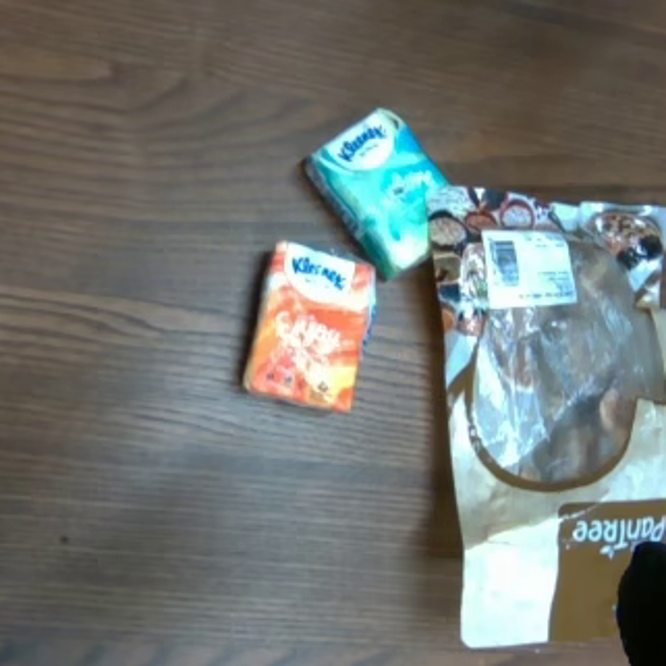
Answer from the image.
**Do you know how wide the teal packet seen at (376, 177) is?**
around 5.5 cm

**For a two-finger grasp, how wide is the orange packet seen at (318, 306)?**
around 5.1 cm

**What's the physical length of the orange packet seen at (318, 306)?**
around 7.2 cm

**What distance is the teal packet seen at (376, 177) from the camera at?**
around 33.8 cm

**Report the point-to-point distance between the orange packet seen at (318, 306) and the teal packet seen at (376, 177).**
around 7.4 cm

